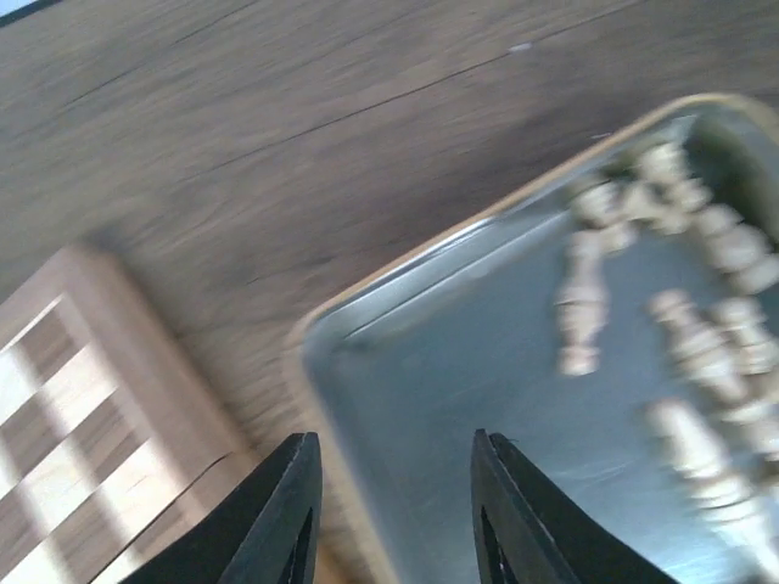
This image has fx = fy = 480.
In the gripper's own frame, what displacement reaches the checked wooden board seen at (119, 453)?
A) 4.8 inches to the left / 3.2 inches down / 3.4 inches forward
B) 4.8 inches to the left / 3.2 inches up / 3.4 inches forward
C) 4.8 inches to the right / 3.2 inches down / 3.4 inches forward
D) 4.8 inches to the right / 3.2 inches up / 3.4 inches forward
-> A
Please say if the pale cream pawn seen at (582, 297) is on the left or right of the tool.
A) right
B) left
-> A
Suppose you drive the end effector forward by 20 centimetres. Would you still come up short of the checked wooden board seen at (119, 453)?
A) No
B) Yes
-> A
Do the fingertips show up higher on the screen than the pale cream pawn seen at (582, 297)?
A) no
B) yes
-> A
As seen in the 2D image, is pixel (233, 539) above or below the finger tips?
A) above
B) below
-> B
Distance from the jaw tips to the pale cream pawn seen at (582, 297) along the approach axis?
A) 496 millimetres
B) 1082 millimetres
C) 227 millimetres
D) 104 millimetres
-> D
